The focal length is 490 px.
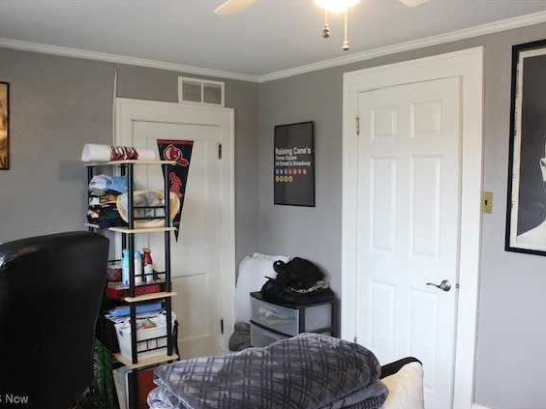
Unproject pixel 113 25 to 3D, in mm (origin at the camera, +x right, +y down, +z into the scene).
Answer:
(-826, -930, 2554)

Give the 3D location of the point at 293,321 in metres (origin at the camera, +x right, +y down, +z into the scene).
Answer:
(0.14, 0.76, 3.18)

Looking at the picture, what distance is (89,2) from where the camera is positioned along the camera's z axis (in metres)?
2.21

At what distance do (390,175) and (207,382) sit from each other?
2.20 metres

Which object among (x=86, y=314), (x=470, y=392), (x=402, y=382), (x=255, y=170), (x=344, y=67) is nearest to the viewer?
(x=402, y=382)

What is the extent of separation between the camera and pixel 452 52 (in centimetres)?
266

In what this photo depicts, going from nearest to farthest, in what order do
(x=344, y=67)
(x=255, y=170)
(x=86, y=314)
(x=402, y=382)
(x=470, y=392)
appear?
1. (x=402, y=382)
2. (x=86, y=314)
3. (x=470, y=392)
4. (x=344, y=67)
5. (x=255, y=170)

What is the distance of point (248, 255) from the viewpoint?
3.94 meters

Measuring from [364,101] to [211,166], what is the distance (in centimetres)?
126

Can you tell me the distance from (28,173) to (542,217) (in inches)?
113

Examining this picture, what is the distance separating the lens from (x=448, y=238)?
2.71 m

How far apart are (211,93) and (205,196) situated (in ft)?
2.55

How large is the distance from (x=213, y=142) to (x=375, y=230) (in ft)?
4.64

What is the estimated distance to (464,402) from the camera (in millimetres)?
2671

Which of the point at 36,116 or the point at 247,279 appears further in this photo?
the point at 247,279

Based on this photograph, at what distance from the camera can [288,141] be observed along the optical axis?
3682 mm

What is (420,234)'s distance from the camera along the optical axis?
2.85m

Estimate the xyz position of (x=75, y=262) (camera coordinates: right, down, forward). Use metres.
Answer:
(-0.78, 0.23, 1.95)

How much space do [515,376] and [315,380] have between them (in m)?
1.88

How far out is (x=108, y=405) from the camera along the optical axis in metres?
2.82

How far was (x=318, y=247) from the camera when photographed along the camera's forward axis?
11.5ft

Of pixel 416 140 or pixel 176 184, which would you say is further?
pixel 176 184

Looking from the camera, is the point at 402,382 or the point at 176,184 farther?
the point at 176,184
